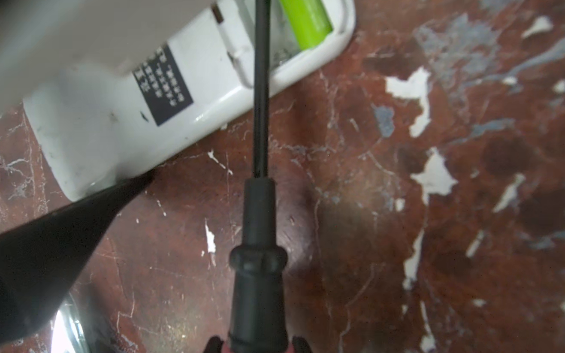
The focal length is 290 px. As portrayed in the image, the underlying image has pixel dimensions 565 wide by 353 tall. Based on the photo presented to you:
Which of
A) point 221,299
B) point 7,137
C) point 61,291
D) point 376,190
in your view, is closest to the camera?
point 61,291

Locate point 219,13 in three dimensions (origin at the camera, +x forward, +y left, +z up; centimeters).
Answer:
(8.7, 1.9, 4.5)

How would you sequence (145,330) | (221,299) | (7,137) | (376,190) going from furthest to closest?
(7,137)
(145,330)
(221,299)
(376,190)

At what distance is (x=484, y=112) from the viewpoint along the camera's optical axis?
8.0 cm

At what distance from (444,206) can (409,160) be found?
15 mm

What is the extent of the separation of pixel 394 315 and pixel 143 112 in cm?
10.3

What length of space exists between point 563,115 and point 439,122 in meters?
0.02

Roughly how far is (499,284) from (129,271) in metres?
0.15

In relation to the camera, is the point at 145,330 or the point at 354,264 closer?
the point at 354,264

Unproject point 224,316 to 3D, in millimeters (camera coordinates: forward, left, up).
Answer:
(120, 25, -56)

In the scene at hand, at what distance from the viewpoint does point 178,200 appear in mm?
123

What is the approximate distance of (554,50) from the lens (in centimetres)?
7.4

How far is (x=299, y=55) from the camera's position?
85 millimetres

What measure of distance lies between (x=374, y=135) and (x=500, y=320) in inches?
2.25

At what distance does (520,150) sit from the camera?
3.07 inches

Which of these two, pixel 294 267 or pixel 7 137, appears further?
pixel 7 137

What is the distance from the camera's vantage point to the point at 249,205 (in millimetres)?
78

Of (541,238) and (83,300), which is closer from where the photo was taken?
(541,238)

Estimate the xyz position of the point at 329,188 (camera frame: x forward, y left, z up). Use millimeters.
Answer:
(97, -15, -4)

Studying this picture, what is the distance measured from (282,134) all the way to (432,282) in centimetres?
6.2

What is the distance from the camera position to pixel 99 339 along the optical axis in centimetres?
15.8

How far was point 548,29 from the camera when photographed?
0.243ft

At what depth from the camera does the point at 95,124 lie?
104mm
